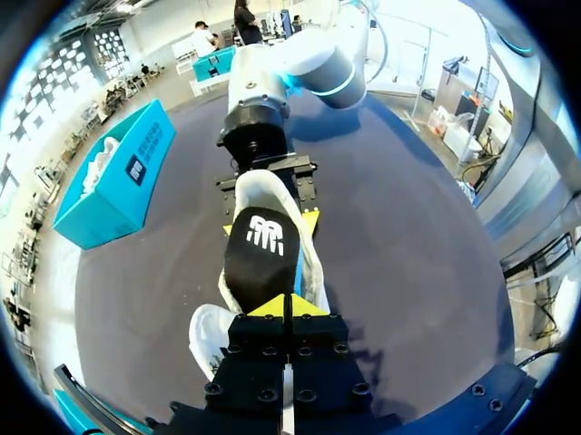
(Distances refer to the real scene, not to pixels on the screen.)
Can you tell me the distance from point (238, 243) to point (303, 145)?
27.6 centimetres

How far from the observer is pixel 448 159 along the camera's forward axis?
1.313 meters

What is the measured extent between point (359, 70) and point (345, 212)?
264 mm

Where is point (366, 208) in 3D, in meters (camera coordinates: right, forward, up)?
(0.117, 0.274, 0.020)

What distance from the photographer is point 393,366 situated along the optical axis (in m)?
0.159

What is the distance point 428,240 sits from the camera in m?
0.235

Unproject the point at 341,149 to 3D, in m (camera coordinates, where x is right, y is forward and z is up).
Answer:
(0.102, 0.344, 0.140)

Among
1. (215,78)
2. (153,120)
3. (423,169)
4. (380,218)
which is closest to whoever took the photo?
(380,218)

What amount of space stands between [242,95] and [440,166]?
1.329ft

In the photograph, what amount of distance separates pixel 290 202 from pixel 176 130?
22.08 inches

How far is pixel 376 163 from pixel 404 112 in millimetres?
2237

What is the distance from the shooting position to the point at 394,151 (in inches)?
13.13

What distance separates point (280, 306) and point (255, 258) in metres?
0.057

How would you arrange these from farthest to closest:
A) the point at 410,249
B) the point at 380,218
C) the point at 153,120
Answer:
the point at 153,120 > the point at 380,218 > the point at 410,249

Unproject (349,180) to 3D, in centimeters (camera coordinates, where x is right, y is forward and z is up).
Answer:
(10.2, 30.4, 6.9)

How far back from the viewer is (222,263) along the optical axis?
0.840 ft

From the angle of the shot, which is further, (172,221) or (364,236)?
(172,221)

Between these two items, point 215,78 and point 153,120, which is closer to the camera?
point 153,120

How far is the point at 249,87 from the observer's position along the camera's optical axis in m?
0.223

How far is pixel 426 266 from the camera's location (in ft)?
0.712

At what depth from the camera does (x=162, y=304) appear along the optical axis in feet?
0.752

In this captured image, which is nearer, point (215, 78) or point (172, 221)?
point (172, 221)

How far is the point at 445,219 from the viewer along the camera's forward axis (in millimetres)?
247
